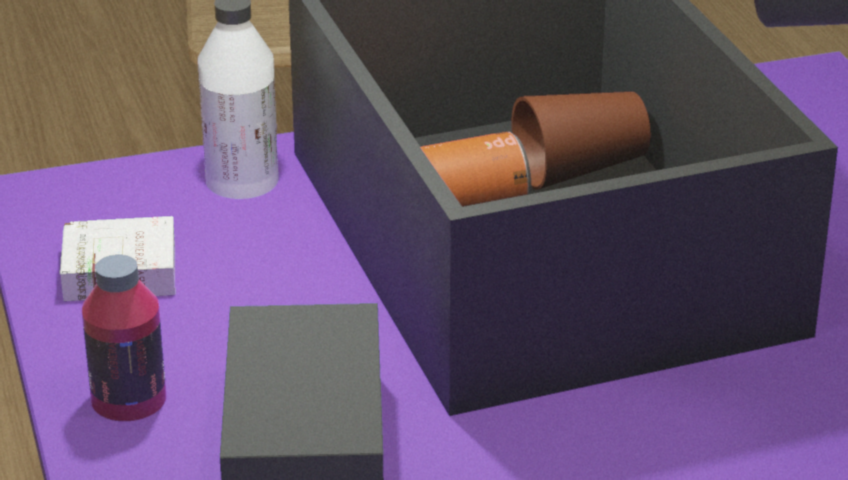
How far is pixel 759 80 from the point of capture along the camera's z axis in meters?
1.633

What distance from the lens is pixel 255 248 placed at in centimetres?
174.7

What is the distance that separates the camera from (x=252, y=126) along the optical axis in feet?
5.830

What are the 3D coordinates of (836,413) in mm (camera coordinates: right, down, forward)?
(302, 127, 1561)

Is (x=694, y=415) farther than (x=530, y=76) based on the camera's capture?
No

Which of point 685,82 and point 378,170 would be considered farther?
point 685,82

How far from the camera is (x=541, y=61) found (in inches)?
74.63

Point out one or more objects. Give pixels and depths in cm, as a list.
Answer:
- bottle [238, 106]: 176.3 cm

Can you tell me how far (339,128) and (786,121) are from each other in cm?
35.8

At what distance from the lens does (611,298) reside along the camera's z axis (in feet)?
5.089

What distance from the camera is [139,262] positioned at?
1679mm

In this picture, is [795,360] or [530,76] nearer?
[795,360]

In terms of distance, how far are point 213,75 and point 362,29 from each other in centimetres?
14.4

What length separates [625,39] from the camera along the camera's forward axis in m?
1.858

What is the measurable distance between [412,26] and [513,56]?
0.344ft

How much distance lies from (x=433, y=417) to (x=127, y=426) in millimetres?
223

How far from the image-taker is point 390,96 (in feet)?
6.106

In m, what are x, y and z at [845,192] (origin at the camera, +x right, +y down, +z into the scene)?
(0.360, -0.041, 1.820)
